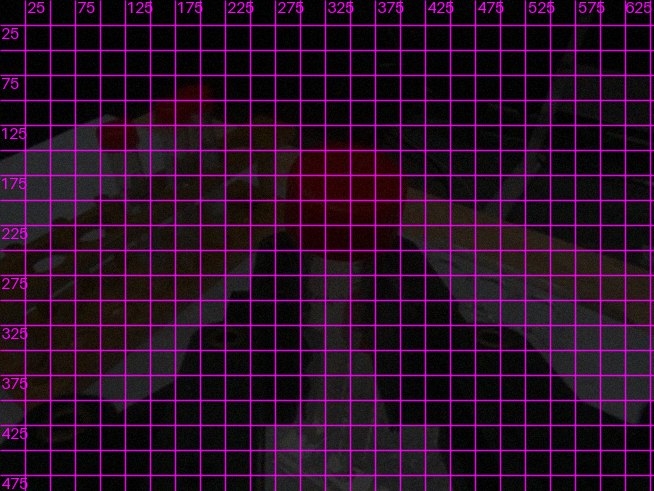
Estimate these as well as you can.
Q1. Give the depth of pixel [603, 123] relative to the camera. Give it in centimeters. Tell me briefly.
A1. Maybe 185.2cm.

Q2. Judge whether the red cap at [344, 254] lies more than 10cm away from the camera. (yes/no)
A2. No

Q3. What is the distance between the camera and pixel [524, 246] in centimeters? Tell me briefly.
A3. I'd estimate 40.5cm.

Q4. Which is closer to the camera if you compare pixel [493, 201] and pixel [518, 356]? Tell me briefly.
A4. Pixel [518, 356] is closer to the camera.

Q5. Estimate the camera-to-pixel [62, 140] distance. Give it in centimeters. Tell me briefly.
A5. About 47.5cm.

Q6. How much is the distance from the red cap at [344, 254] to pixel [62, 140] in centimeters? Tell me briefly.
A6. ~52.1cm

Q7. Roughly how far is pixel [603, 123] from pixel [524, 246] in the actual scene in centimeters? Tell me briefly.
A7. roughly 178.3cm

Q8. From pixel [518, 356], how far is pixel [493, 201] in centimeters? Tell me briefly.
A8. My estimate is 149.4cm.

